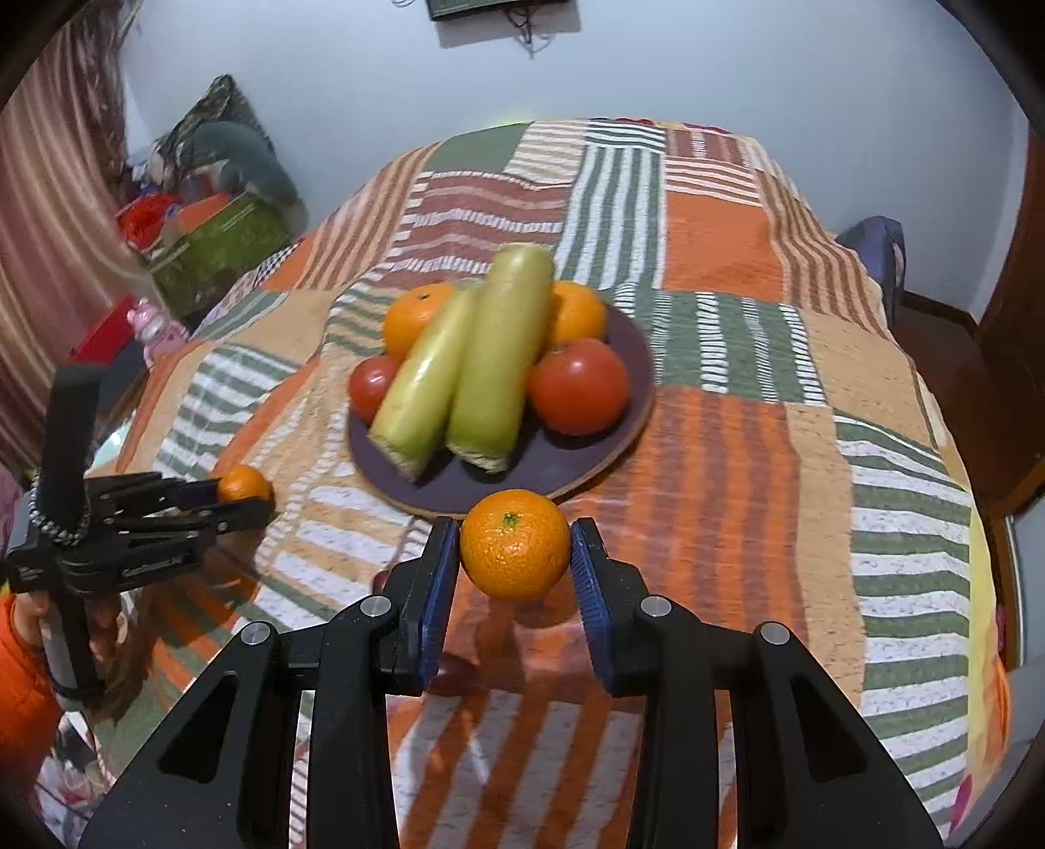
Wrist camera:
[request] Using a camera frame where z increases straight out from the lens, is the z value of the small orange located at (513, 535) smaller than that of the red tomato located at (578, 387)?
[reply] yes
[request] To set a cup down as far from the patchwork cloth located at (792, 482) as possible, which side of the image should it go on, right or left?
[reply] left
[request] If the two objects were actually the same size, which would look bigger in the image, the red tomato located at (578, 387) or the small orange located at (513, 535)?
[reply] the small orange
